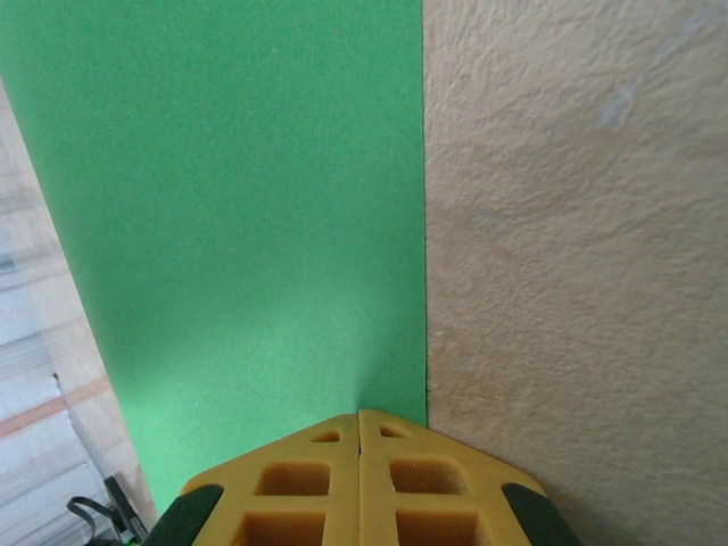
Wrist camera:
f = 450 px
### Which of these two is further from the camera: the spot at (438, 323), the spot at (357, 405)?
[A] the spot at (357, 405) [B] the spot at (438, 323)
[A]

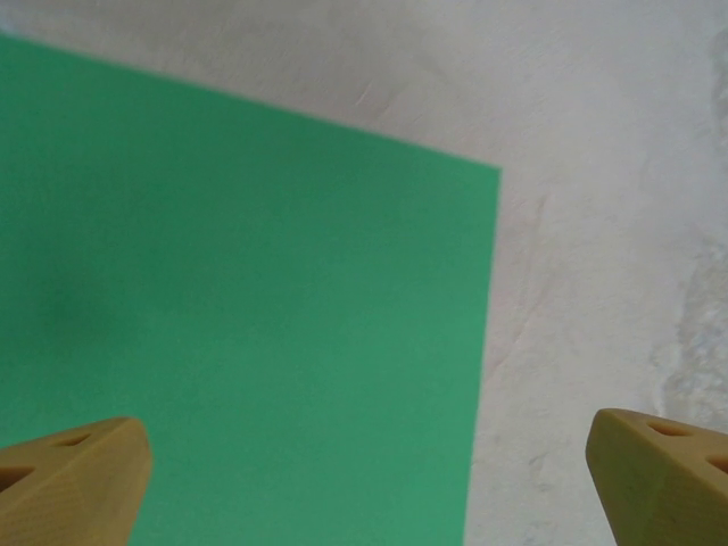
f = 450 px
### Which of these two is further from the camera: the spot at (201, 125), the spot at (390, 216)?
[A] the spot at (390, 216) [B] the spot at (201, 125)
[A]

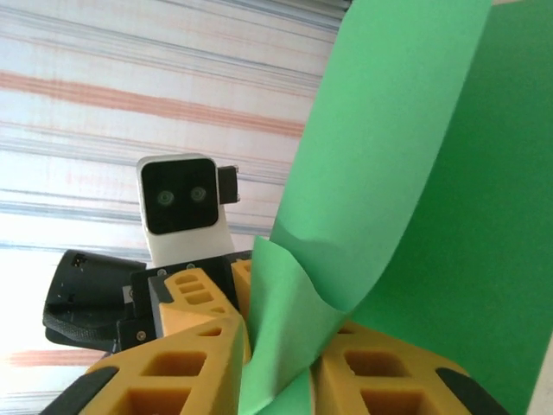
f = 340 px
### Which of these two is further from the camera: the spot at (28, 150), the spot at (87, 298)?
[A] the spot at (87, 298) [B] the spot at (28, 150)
[B]

